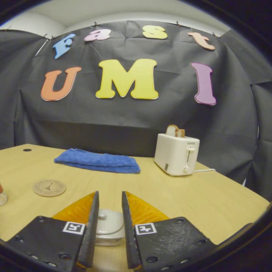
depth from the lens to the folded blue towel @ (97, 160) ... 453 mm.
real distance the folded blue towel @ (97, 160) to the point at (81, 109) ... 372 mm.
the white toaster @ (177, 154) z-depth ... 427 mm.
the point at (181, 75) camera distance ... 596 mm.
